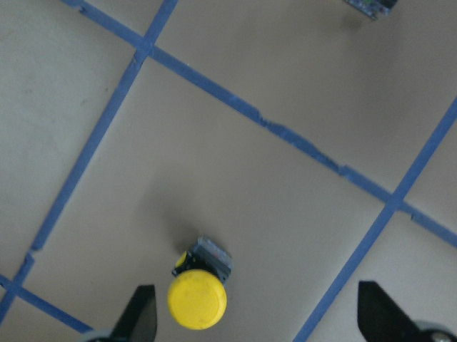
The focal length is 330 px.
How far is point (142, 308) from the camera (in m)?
0.124
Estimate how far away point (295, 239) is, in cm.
28.0
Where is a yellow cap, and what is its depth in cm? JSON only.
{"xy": [197, 296], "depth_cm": 22.1}
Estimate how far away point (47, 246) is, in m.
0.289
